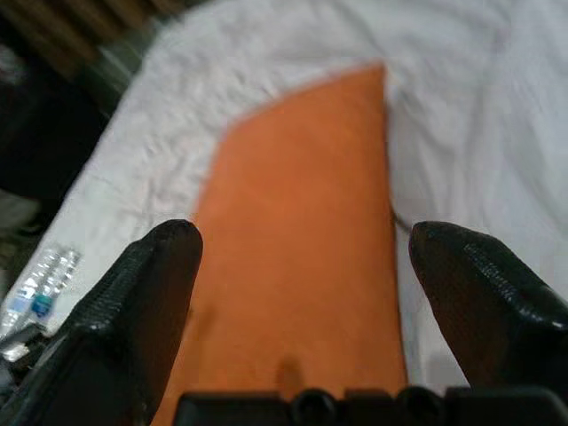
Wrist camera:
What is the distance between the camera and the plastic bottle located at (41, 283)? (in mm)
The plastic bottle located at (41, 283) sits about 679 mm away.
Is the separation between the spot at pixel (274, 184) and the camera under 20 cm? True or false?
False.
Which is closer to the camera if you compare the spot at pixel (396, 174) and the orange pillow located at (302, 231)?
The closer one is the orange pillow located at (302, 231).
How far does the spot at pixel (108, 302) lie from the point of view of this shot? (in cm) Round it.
Looks like 6 cm.
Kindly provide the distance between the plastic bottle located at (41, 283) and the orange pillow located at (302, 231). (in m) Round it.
0.64 m or so.
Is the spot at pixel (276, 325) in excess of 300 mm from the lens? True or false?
False.
